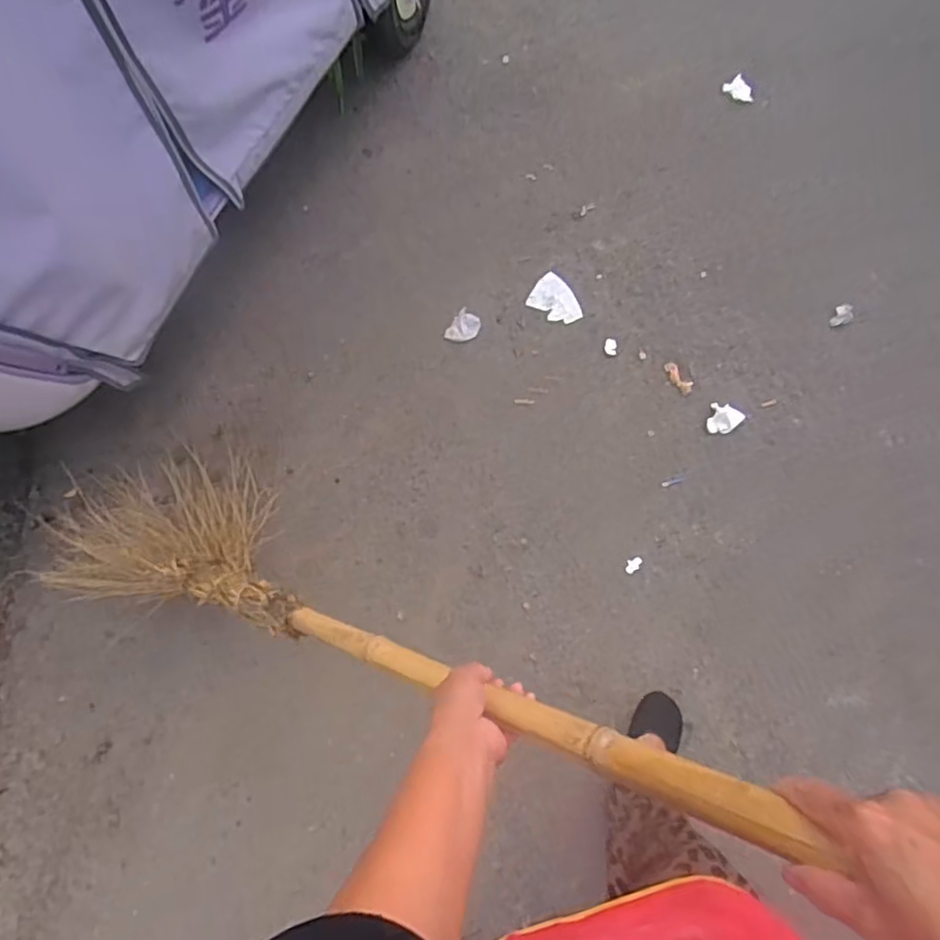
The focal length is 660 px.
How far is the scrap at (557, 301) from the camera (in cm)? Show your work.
Opposite edges: (534, 285), (582, 317)
Physical size: about 13.2 cm
Size in the image = sqrt((582 - 534)^2 + (317 - 285)^2) = 58 px
Depth = focal length * physical size / size in the image = 660 * 13.2 / 58 = 150.2 cm
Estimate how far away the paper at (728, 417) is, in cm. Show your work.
Opposite edges: (705, 420), (745, 420)
Physical size: about 8.4 cm
Size in the image = 745 - 705 = 40 px
Depth = focal length * physical size / size in the image = 660 * 8.4 / 40 = 138.6 cm
